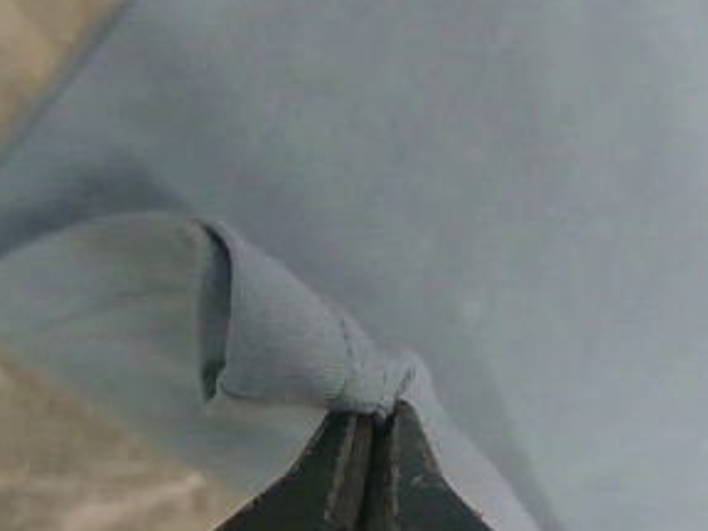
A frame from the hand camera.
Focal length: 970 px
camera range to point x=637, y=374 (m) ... 0.276
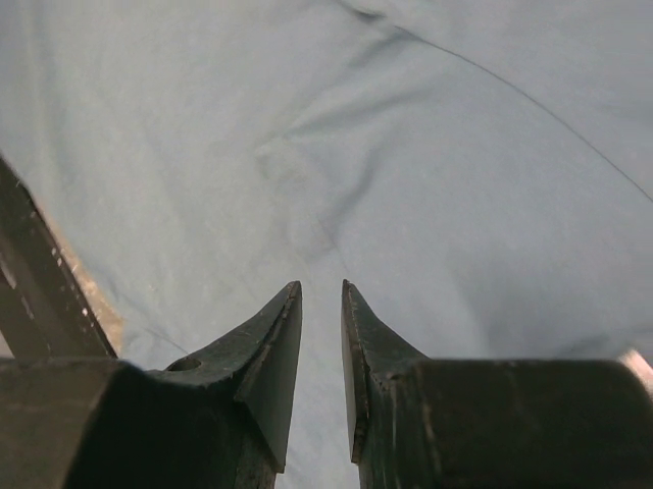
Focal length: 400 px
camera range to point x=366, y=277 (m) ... 0.262
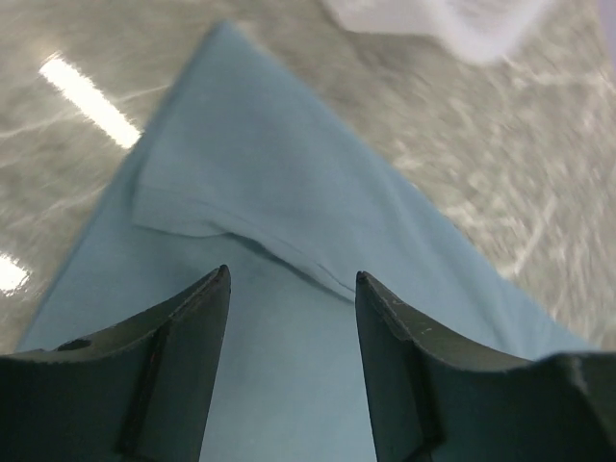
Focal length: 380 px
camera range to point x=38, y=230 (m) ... 0.179
